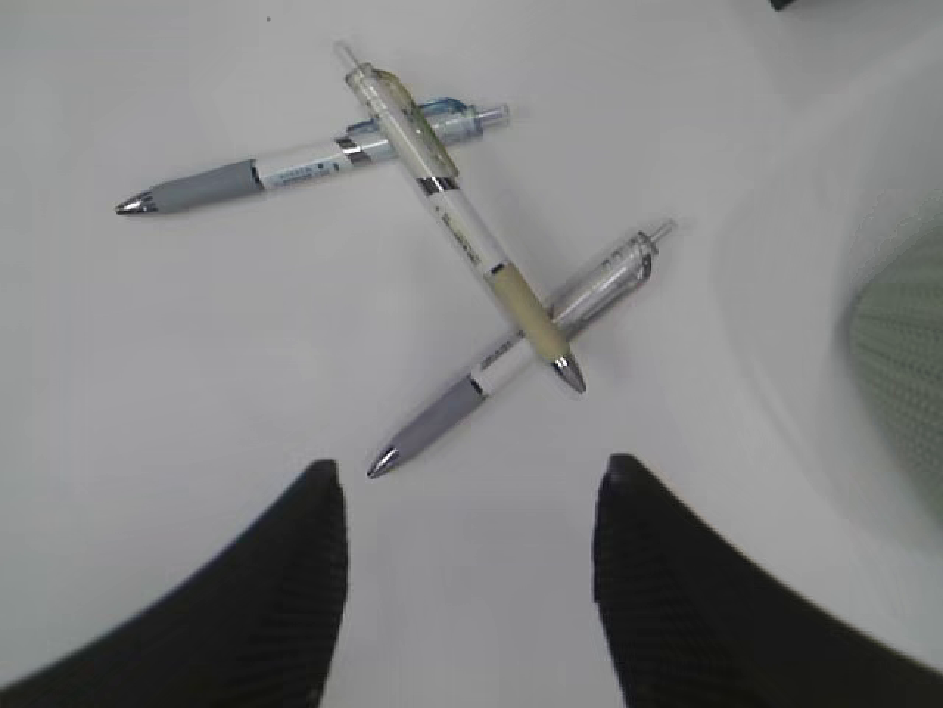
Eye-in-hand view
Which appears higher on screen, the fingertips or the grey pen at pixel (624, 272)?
The grey pen at pixel (624, 272).
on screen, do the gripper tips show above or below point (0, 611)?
Above.
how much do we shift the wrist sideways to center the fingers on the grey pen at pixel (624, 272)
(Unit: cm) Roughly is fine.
Right by 6 centimeters.
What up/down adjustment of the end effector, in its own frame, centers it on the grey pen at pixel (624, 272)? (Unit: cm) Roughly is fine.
Down by 2 centimeters.
